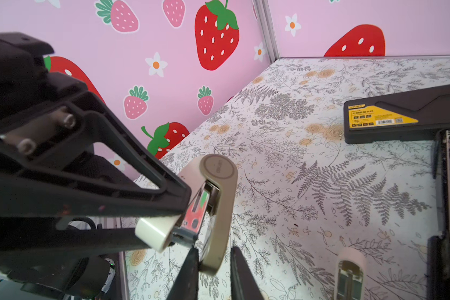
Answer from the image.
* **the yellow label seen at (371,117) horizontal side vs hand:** right
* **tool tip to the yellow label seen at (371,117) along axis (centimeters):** 23
